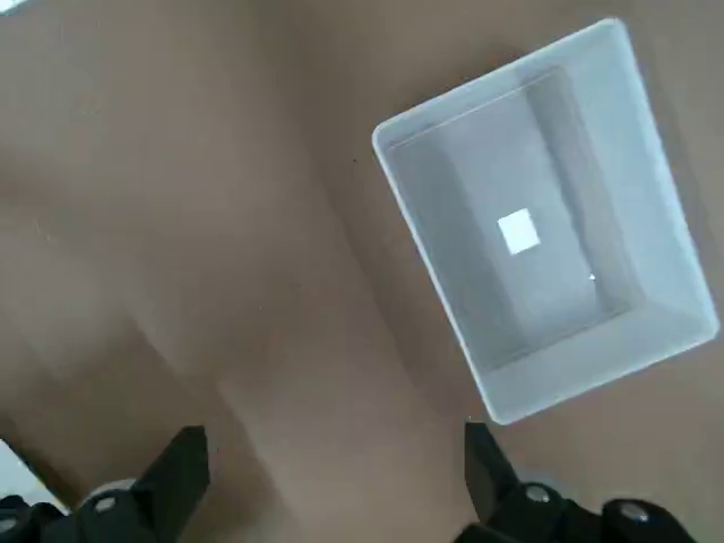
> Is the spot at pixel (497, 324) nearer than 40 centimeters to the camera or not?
Nope.
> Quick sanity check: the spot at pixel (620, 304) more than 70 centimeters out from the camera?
Nope.
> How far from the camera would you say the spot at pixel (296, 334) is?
52.7 centimeters.
